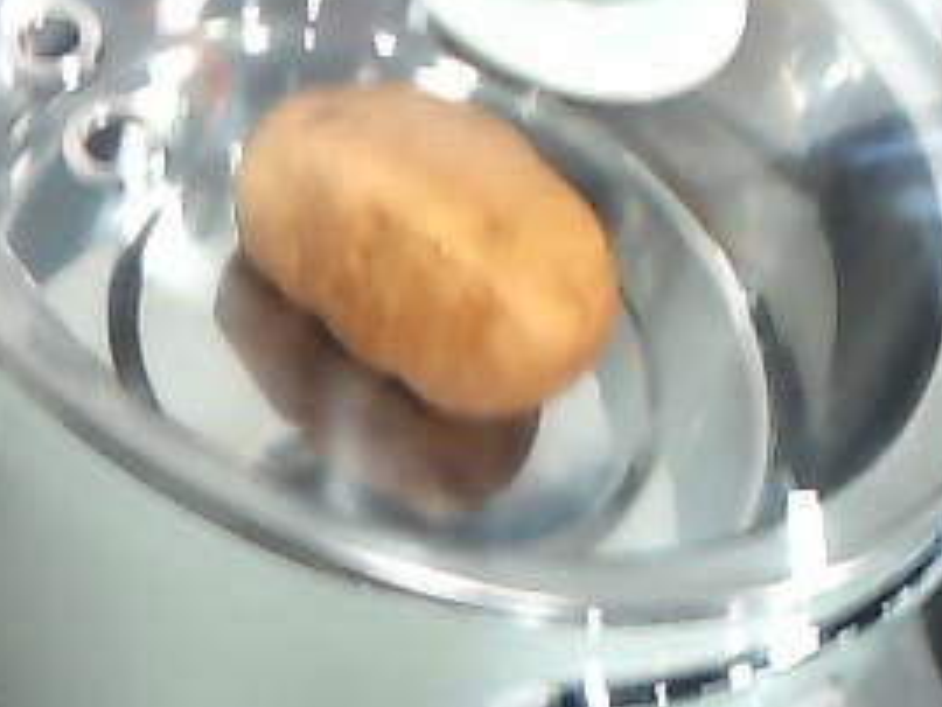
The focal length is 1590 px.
Operator: Work out how long the potato seen at (x=404, y=211) is.
Robot: 90 millimetres
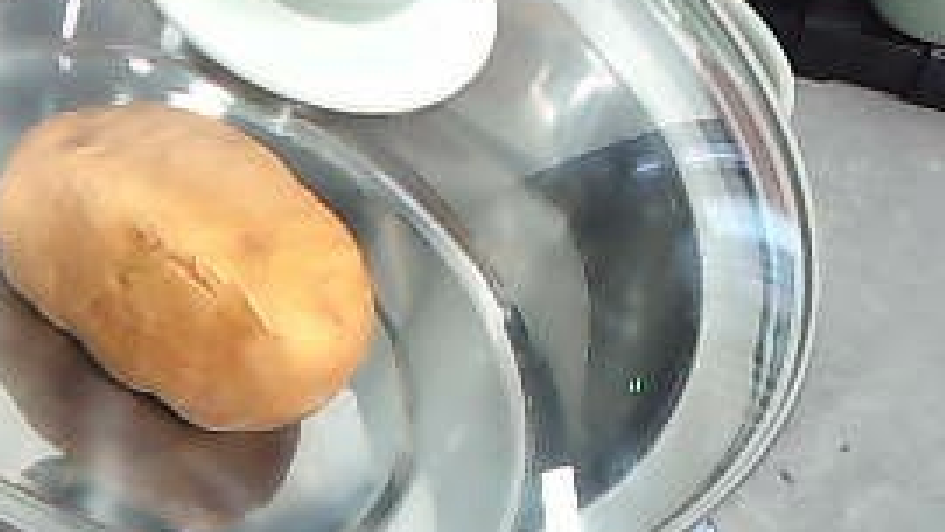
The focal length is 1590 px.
Operator: Work out how long the orange-brown oval potato seen at (x=155, y=229) is.
Robot: 90 millimetres
